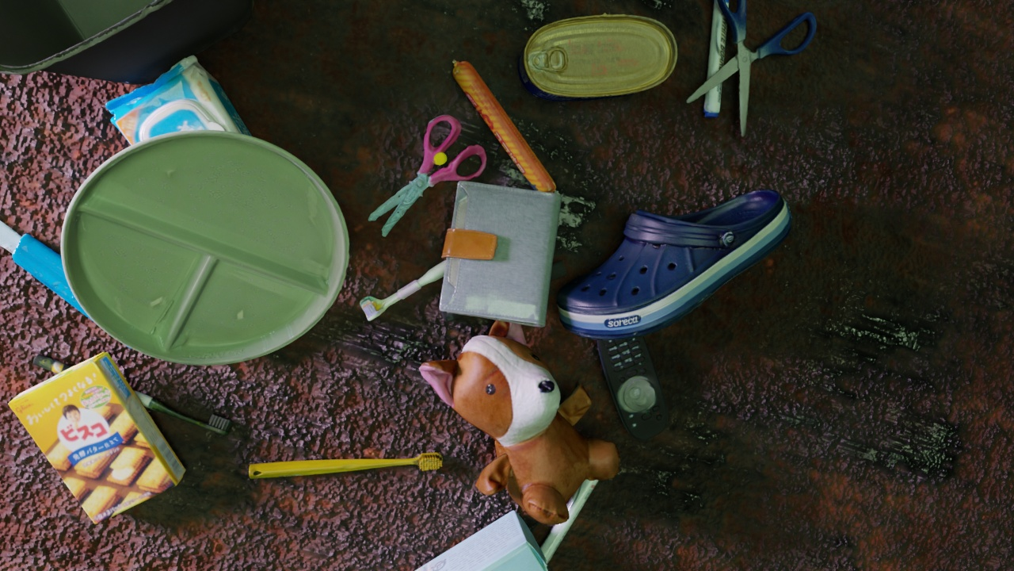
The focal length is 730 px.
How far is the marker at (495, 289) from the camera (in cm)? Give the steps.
Edges: (441, 288), (550, 288)
True span across the line of sight ≈ 10.9 cm
Apparent span = 550 - 441 = 109 px
Depth = focal length × true span / apparent span = 730 × 10.9 / 109 = 73.0 cm
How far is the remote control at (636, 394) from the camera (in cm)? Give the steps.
Edges: (617, 339), (650, 438)
True span across the line of sight ≈ 10.9 cm
Apparent span = √((650 - 617)² + (438 - 339)²) = 104 px
Depth = focal length × true span / apparent span = 730 × 10.9 / 104 = 76.5 cm
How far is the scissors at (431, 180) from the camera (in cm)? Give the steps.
Edges: (381, 235), (480, 145)
True span across the line of sight ≈ 13.0 cm
Apparent span = √((480 - 381)² + (235 - 145)²) = 134 px
Depth = focal length × true span / apparent span = 730 × 13.0 / 134 = 70.8 cm
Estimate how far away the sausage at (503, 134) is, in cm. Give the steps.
Edges: (455, 61), (549, 192)
True span across the line of sight ≈ 15.6 cm
Apparent span = √((549 - 455)² + (192 - 61)²) = 161 px
Depth = focal length × true span / apparent span = 730 × 15.6 / 161 = 70.7 cm
